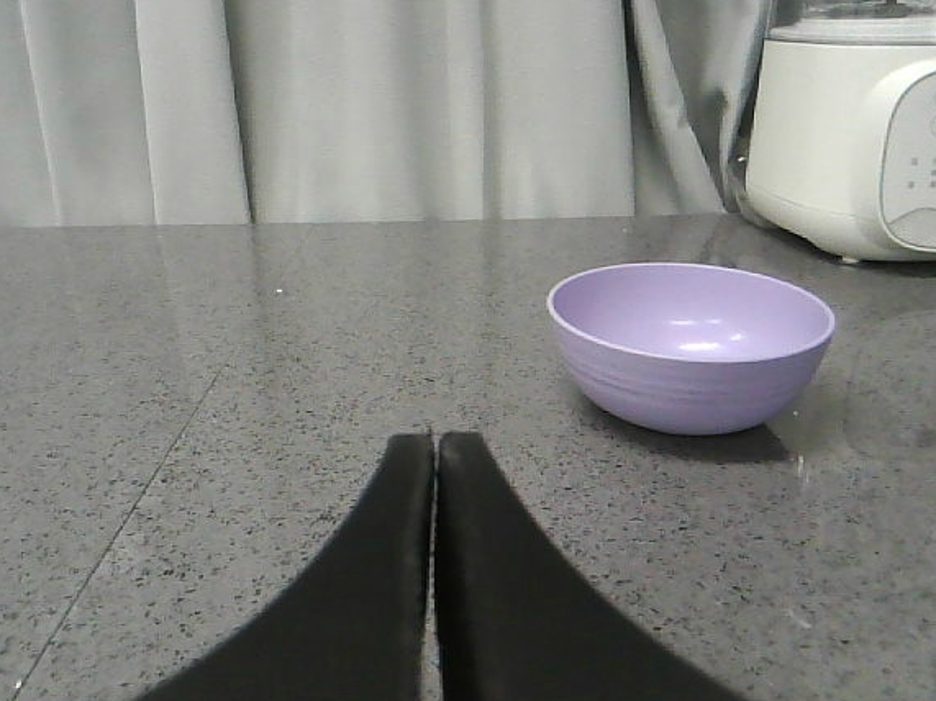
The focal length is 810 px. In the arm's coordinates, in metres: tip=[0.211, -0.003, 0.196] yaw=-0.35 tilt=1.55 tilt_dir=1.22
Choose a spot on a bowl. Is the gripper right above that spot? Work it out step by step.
Bowl: at (663, 315)
Spot straight below the gripper: below the picture
Gap right in the picture ≈ 0.134 m
Gap up in the picture ≈ 0.321 m
Picture right, in the arm's axes = (cos(yaw), sin(yaw)) = (cos(-0.35), sin(-0.35)) = (0.939, -0.343)
Picture up, in the arm's axes = (-sin(yaw), cos(yaw)) = (0.343, 0.939)
Move = gap right × picture right + gap up × picture up = 0.134 × (0.939, -0.343) + 0.321 × (0.343, 0.939) = (0.236, 0.255) m
New position = tip + move = (0.211, -0.003) + (0.236, 0.255) = (0.447, 0.252) m
Length of the move = √(0.236² + 0.255²) = 0.347 m
Lined up (within 0.02 m)? 0.347 ≥ 0.02, so no
